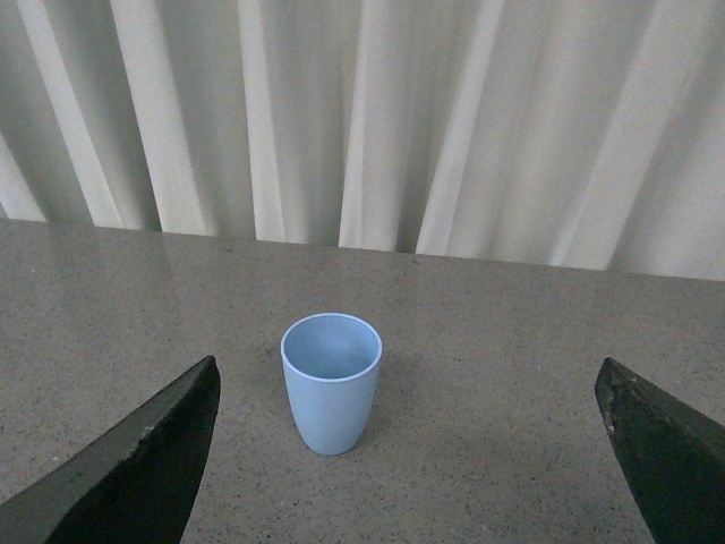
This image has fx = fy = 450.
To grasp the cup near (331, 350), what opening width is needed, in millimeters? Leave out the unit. 65
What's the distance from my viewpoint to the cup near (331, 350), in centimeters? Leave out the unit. 39.3
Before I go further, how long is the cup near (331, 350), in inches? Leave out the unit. 4.6
